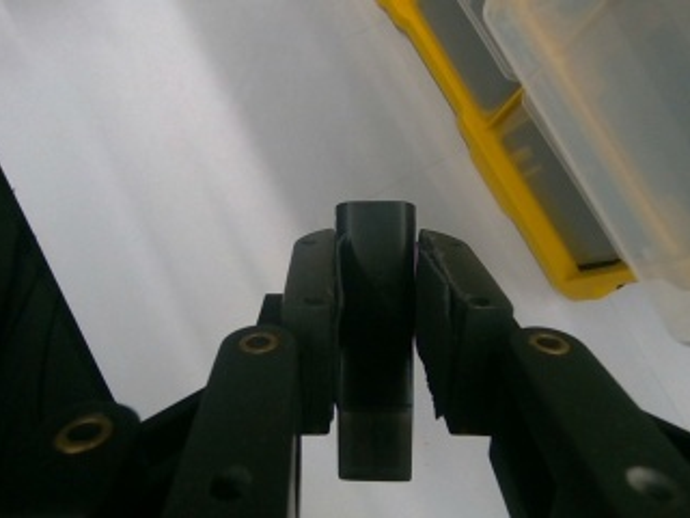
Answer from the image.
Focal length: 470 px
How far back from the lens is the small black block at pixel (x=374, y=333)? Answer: 3.6 in
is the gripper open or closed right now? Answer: it's closed around a dark object.
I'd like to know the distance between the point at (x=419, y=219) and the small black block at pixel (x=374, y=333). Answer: 10.5 in
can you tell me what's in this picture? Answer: a black two-fingered gripper is holding a dark block-like object above a pale surface, with a yellow container that has a clear lid at the upper right.
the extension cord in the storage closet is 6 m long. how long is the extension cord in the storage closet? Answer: it's 6 m long.
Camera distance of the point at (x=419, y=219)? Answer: 13.8 in
